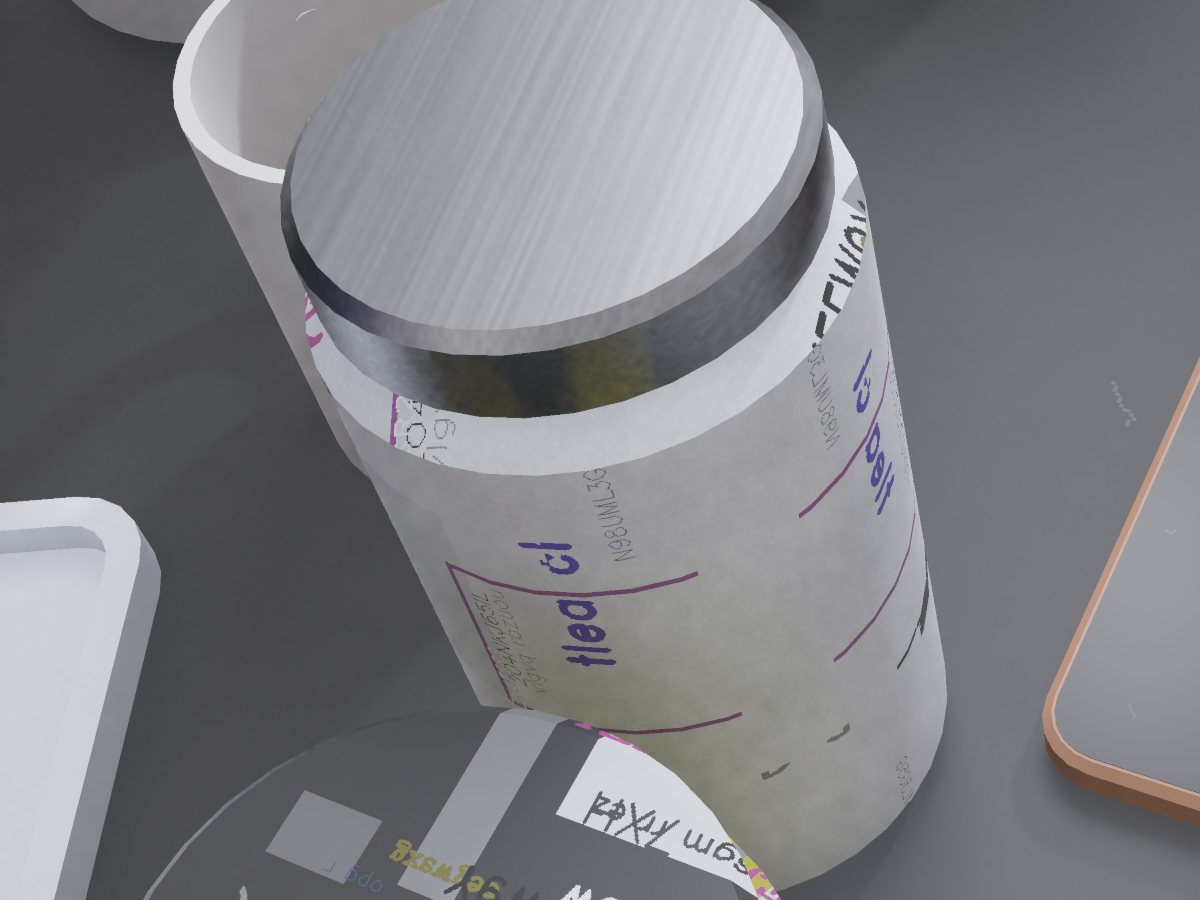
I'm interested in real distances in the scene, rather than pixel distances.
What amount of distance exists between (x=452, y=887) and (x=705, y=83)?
0.098m

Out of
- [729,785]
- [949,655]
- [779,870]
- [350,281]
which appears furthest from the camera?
[949,655]

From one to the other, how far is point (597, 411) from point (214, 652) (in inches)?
6.47

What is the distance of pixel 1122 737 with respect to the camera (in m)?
0.326

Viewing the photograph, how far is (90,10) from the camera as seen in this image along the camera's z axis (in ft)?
1.672

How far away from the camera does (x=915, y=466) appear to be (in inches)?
14.87

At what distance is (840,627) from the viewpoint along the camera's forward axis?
11.23 inches

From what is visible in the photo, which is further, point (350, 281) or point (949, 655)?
point (949, 655)

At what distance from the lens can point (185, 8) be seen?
0.488 m

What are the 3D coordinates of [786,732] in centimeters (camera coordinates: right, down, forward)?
(2.6, 3.9, 29.4)

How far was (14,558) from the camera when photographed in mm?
407

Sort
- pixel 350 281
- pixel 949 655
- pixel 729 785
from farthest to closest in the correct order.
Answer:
pixel 949 655 > pixel 729 785 > pixel 350 281

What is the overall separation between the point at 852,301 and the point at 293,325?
14.5 cm

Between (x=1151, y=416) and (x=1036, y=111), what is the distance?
0.083 metres

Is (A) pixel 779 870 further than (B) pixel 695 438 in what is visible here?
Yes

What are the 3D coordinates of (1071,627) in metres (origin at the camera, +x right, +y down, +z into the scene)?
(0.078, 0.029, 0.350)

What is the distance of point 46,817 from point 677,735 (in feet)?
0.419

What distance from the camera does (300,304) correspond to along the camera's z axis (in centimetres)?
36.2

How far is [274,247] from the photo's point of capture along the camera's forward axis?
0.351m

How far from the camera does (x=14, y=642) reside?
15.51 inches

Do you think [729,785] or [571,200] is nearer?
[571,200]

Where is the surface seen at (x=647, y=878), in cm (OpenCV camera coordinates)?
(0.5, 4.7, 23.1)

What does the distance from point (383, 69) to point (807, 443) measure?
2.81 inches
